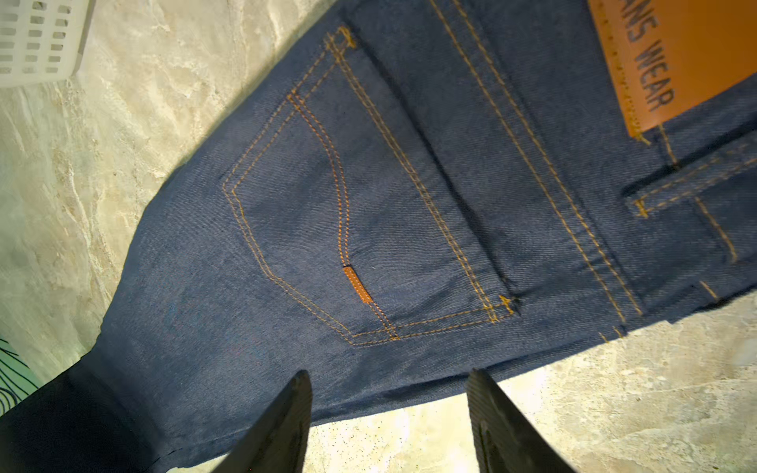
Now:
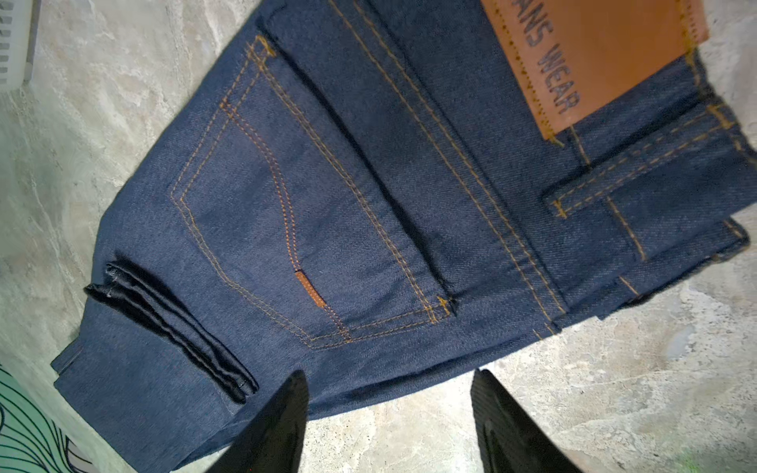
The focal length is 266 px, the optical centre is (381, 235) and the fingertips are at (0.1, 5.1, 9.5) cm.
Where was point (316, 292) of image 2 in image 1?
[363, 288]
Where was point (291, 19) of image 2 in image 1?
[378, 10]
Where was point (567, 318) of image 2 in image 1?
[637, 320]
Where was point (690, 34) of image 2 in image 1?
out of view
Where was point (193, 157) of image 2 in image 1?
[251, 148]
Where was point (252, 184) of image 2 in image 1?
[309, 177]
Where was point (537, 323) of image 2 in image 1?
[609, 324]
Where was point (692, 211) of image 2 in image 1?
out of view
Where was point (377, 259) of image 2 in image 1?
[435, 256]
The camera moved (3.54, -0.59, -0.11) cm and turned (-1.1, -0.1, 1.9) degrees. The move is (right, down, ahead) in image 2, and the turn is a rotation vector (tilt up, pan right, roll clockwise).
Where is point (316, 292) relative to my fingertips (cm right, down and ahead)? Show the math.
Match in image 1: (363, 288)
Lens distortion: small
Without the rotation = (363, 288) rotated by (1.1, 0.1, -1.9) degrees = (365, 283)
Parallax in x = 365 − 316 = 49 px
Pixels from centre = 365 − 381 = -16 px
Depth = (focal length × move right − pixels from centre × move ahead) / parallax = (266 × 3.54 − (-16) × (-0.11)) / 49 = (941.64 − 1.76) / 49 = 939.88 / 49 = 19.2 cm
Right of the camera ≈ -4.7 cm
Down from the camera ≈ 3.9 cm
Offset = (right, down, depth) − fingertips = (-4.7, 3.9, 19.2) − (0.1, 5.1, 9.5) = (-4.8, -1.2, 9.7) cm
Would the fingertips close on that exact spot? no
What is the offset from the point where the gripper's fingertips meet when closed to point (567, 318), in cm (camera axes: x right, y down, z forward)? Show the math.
Match in image 1: (637, 320)
Lens distortion: small
Without the rotation = (637, 320) rotated by (1.1, 0.1, -1.9) degrees = (639, 306)
Parallax in x = 639 − 567 = 72 px
Pixels from centre = 639 − 381 = 258 px
Depth = (focal length × move right − pixels from centre × move ahead) / parallax = (266 × 3.54 − 258 × (-0.11)) / 72 = (941.64 − (-28.38)) / 72 = 970.02 / 72 = 13.5 cm
Right of the camera ≈ 9.4 cm
Down from the camera ≈ 3.9 cm
Offset = (right, down, depth) − fingertips = (9.4, 3.9, 13.5) − (0.1, 5.1, 9.5) = (9.3, -1.2, 4.0) cm
Would the fingertips close on that exact spot? no
